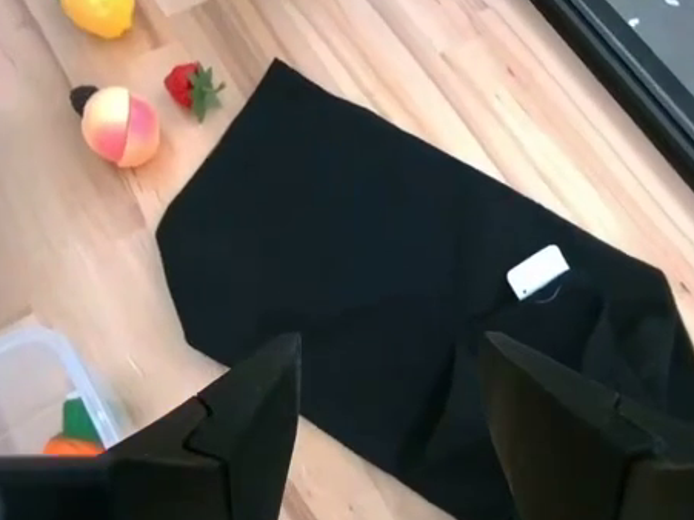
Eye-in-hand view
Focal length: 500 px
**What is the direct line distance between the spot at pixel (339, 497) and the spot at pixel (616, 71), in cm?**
Approximately 40.1 centimetres.

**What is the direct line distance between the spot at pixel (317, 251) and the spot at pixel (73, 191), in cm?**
Approximately 18.5 centimetres.

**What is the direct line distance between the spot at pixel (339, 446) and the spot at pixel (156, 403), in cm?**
Approximately 12.2 centimetres.

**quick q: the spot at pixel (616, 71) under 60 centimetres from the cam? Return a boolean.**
True

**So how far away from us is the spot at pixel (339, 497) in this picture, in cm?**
Approximately 31.5 centimetres.

